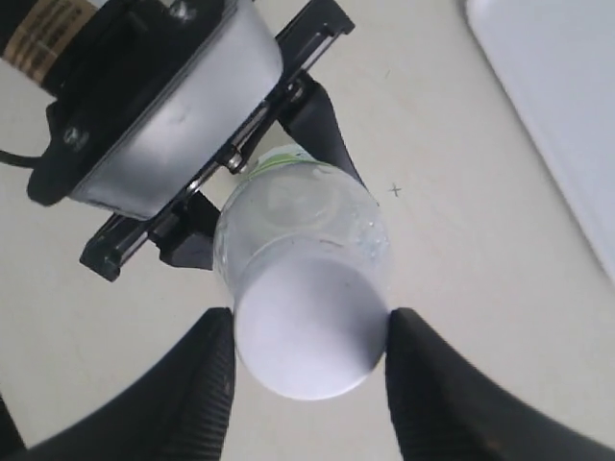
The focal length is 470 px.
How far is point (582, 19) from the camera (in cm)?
34.8
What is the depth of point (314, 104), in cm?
20.5
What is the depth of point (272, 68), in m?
0.136
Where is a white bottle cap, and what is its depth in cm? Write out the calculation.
Location: (312, 312)
Edge pixels: (311, 240), (311, 400)
Apparent size = 400 - 240 = 160 px
True size ~ 3.8 cm
Distance from the camera = focal length * true size / apparent size = 470 * 3.8 / 160 = 11.2 cm
